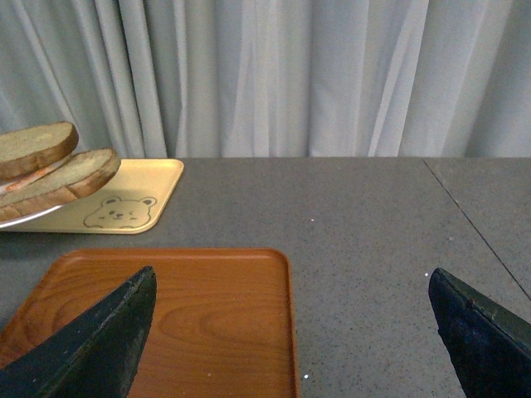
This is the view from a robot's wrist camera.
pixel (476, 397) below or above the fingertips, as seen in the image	below
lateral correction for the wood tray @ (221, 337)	left
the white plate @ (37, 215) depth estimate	0.345 meters
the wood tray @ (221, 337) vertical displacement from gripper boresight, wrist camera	down: 0.224 meters
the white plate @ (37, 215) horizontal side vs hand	left
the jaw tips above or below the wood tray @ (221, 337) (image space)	above
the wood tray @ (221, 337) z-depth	0.343 meters
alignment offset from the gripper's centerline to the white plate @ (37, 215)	left: 0.249 meters, down: 0.114 meters
